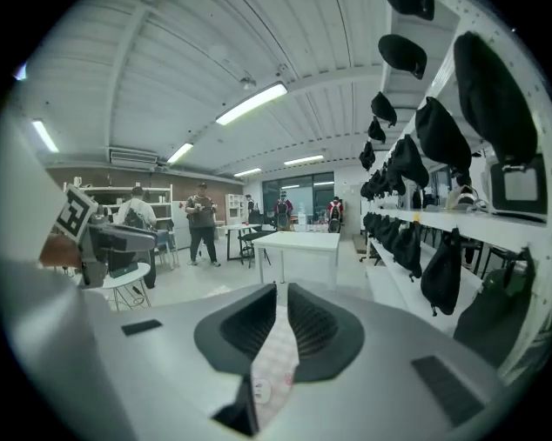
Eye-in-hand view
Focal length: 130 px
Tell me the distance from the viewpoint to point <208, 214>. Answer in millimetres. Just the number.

2293

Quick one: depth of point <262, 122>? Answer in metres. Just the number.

2.284

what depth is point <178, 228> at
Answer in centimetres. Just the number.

351.7

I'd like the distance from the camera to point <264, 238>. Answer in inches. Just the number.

55.0

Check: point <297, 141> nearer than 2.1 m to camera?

no

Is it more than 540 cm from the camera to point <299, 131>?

no

